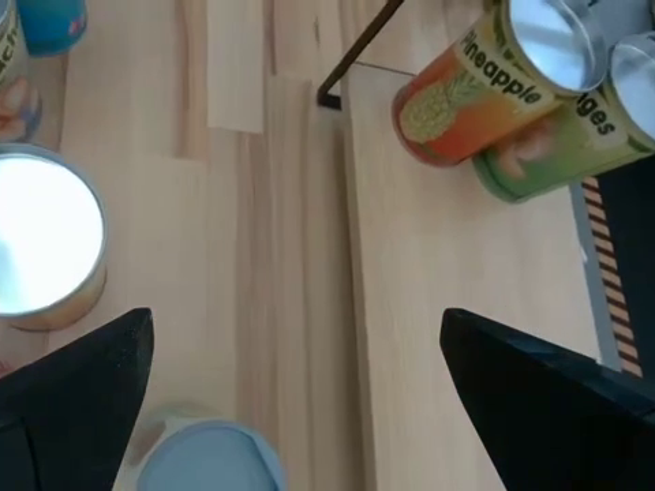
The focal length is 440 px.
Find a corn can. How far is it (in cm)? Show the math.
Location: (8, 239)
Edges: (8, 145), (8, 319)
Size in the image = 319 − 145 = 174 px
True size ≈ 6.7 cm
Depth = focal length × true size / size in the image = 440 × 6.7 / 174 = 16.9 cm
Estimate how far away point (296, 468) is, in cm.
27.1
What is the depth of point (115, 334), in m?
0.087
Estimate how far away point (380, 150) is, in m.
0.297
